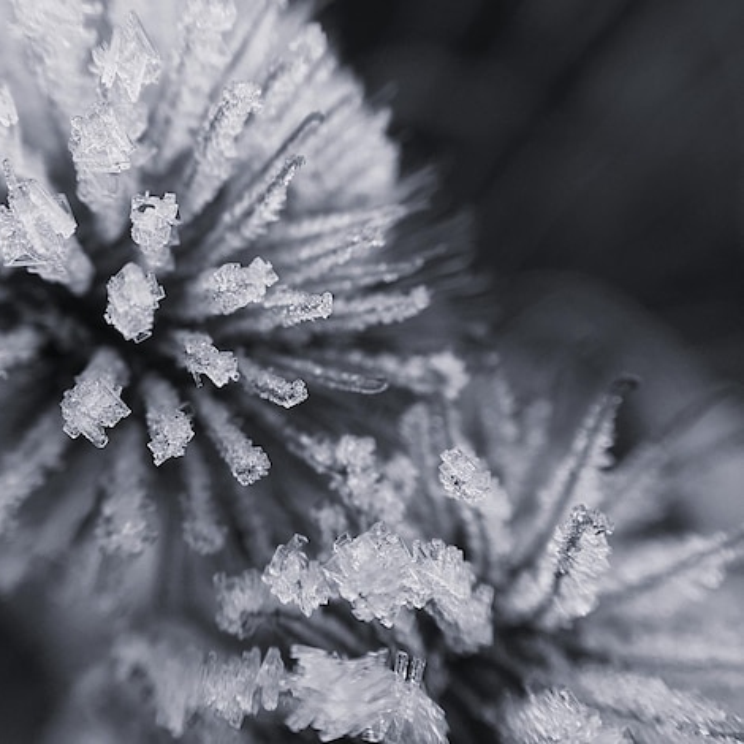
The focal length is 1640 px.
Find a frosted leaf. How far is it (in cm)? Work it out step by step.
Location: (576, 470)
Edge pixels: (523, 562), (630, 379)
Size in pixels = sqrt((630 - 523)^2 + (562 - 379)^2) = 212 px
Physical size ≈ 1.0 cm
Depth = focal length * physical size / size in pixels = 1640 * 1.0 / 212 = 7.7 cm
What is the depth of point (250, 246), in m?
0.08
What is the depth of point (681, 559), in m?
0.08
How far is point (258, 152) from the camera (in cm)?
7.7
